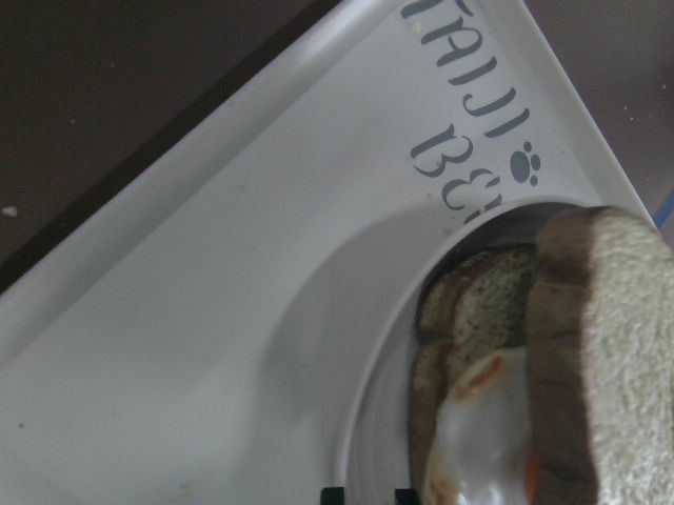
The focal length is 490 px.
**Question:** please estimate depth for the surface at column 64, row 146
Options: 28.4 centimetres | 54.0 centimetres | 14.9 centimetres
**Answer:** 14.9 centimetres

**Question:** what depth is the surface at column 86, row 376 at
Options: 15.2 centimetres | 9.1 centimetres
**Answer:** 15.2 centimetres

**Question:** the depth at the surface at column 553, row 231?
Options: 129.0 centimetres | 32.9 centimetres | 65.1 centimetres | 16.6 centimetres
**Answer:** 16.6 centimetres

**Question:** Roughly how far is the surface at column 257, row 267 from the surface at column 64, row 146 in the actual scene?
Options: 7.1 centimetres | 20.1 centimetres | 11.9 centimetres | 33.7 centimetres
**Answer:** 7.1 centimetres

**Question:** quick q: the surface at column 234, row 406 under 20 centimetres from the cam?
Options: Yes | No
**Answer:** Yes

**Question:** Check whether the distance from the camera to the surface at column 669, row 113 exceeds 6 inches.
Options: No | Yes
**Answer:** Yes

